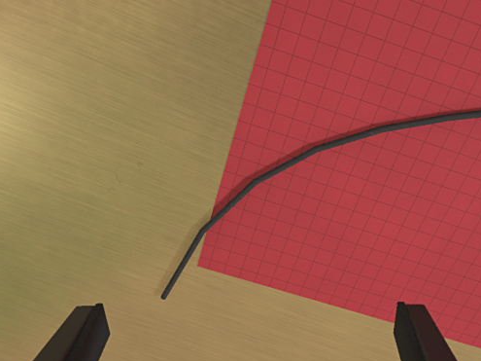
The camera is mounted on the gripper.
The straight-line distance between the gripper tips and pixel (443,294) is 17 cm.
The straight-line distance between the gripper tips and pixel (272,354) is 17 cm.
The straight-line distance between the gripper tips and pixel (152,191) is 14 cm.
